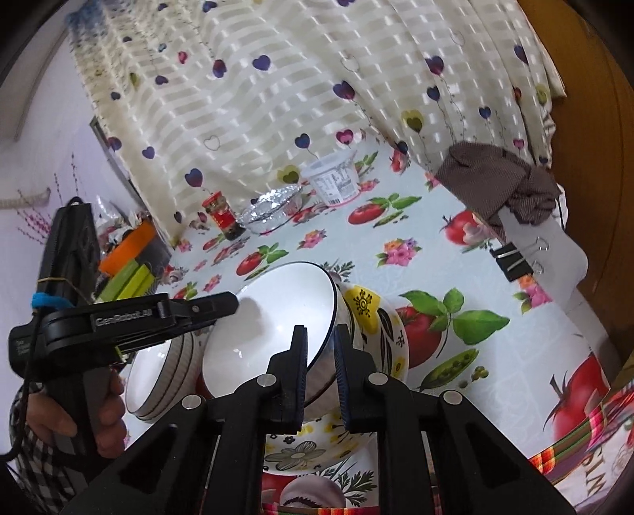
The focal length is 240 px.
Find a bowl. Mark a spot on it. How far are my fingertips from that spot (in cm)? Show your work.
Where the fingertips would meet: at (318, 336), depth ≈ 12.9 cm
Bowl: at (287, 204), depth ≈ 51.3 cm
Ahead = object depth − fingertip depth = 51.3 − 12.9 = 38.4 cm
Right of the fingertips ≈ -6.4 cm
Down from the fingertips ≈ -17.6 cm
Straight-line distance = √(ahead² + right² + down²) = √(38.4² + (-6.4)² + (-17.6)²) = 42.7 cm
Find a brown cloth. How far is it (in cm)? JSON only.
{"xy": [487, 178], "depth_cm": 49.0}
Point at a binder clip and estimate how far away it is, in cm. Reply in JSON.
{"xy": [511, 258], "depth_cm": 19.3}
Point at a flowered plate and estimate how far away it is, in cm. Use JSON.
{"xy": [379, 315], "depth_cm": 18.5}
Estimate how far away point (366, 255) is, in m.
0.319
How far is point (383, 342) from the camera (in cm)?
17.8
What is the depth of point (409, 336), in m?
0.202
